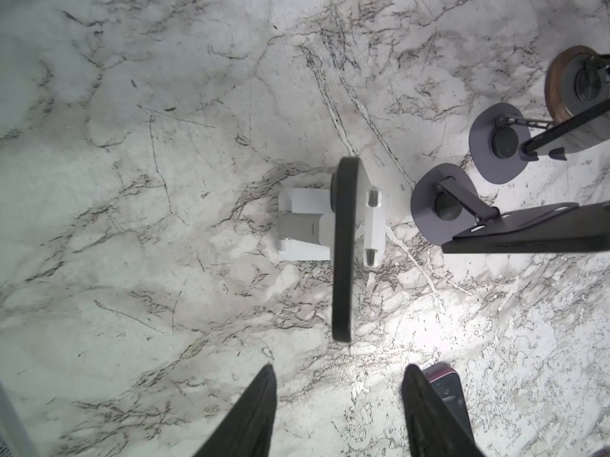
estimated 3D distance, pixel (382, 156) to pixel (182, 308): 24.1 cm
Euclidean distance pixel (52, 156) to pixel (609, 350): 67.3 cm
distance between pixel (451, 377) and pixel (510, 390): 10.4 cm
